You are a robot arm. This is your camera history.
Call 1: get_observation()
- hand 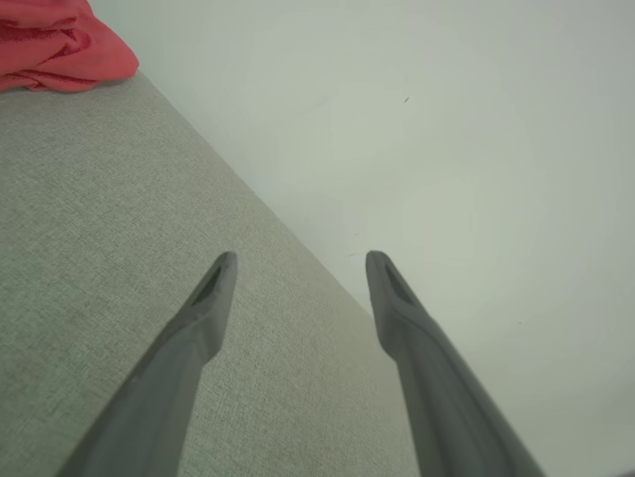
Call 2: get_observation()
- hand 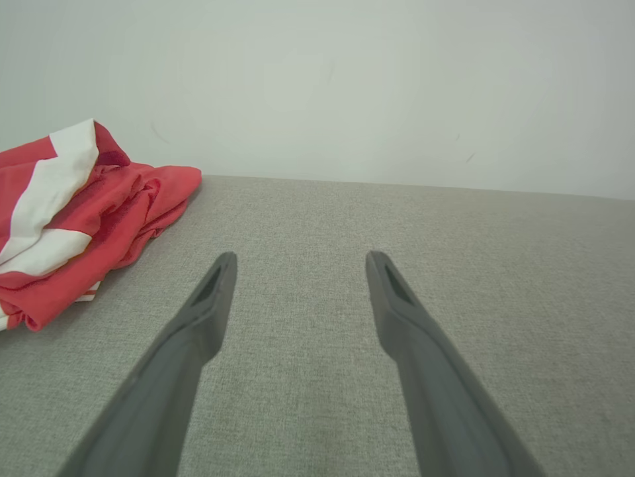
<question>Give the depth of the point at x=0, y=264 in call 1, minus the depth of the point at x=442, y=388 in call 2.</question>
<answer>74 mm</answer>
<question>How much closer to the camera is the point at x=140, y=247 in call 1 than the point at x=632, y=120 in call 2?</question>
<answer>363 mm</answer>
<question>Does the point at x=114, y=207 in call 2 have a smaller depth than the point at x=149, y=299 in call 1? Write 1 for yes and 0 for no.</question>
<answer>0</answer>
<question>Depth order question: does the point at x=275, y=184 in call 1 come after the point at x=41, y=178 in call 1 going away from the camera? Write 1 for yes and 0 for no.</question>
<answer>1</answer>
